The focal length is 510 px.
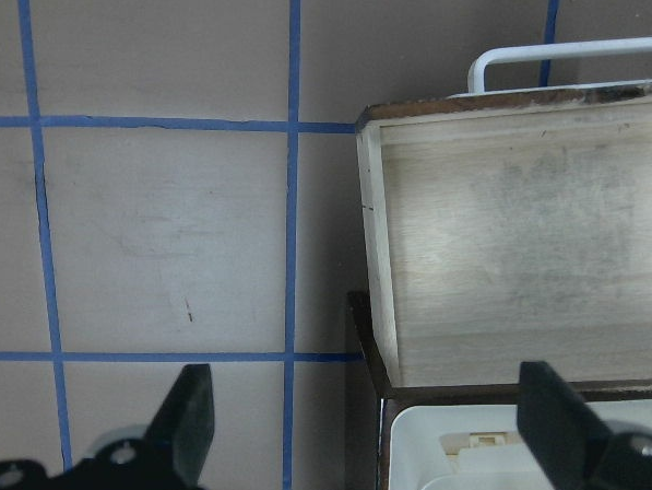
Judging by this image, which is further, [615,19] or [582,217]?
[615,19]

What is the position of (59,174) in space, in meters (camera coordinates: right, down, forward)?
(-0.255, -0.067, 0.489)

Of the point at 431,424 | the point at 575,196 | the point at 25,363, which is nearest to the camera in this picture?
the point at 431,424

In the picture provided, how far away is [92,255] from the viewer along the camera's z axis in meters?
0.508

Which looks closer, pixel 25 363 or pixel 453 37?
pixel 453 37

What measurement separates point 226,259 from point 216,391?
0.145 meters

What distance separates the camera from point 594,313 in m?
0.409

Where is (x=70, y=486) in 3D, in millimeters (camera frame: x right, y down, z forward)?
(-49, 46, 98)

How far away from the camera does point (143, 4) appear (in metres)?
0.459

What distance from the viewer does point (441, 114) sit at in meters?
0.322

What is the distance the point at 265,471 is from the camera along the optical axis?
571 millimetres

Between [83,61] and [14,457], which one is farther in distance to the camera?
[14,457]

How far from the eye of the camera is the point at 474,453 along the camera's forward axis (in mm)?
278

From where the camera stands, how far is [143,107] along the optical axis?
0.479 m

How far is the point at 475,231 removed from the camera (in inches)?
15.72

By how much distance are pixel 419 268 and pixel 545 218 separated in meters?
0.107

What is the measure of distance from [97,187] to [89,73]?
0.105 m

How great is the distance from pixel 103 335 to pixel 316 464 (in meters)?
0.270

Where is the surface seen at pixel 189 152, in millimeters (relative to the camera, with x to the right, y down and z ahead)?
(-131, -89, 491)

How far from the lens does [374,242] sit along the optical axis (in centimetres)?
37.2

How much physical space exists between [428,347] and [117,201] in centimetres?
32.3

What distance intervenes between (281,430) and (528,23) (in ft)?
1.585

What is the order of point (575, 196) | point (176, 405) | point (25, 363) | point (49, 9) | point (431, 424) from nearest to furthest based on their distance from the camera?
point (176, 405), point (431, 424), point (575, 196), point (49, 9), point (25, 363)
